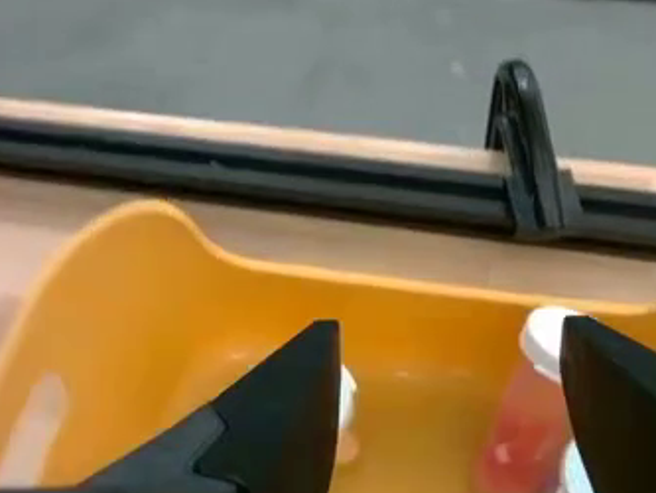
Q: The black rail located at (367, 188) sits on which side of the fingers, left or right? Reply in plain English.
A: The black rail located at (367, 188) is positioned to the gripper's left.
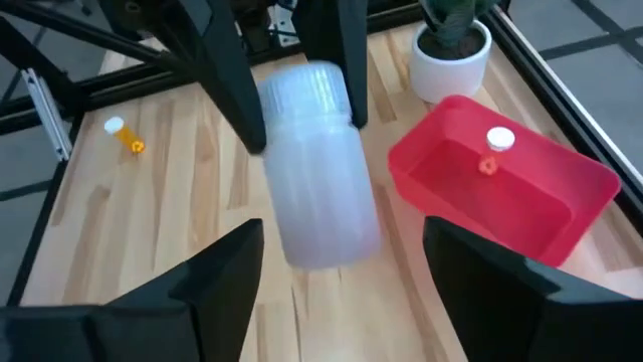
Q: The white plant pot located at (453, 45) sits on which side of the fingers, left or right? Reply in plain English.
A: The white plant pot located at (453, 45) is positioned to the gripper's right.
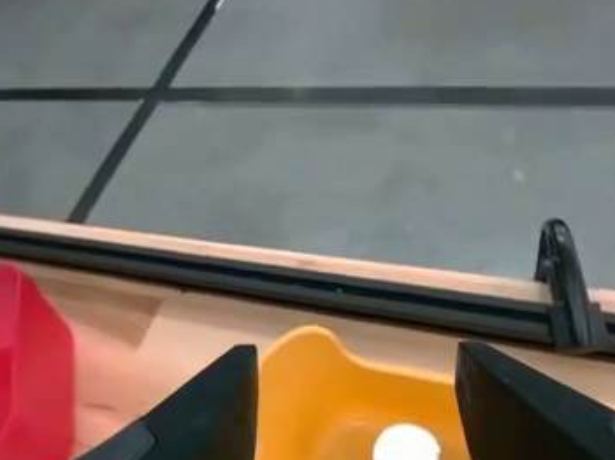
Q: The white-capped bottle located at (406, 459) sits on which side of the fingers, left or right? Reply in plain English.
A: The white-capped bottle located at (406, 459) is positioned to the gripper's right.
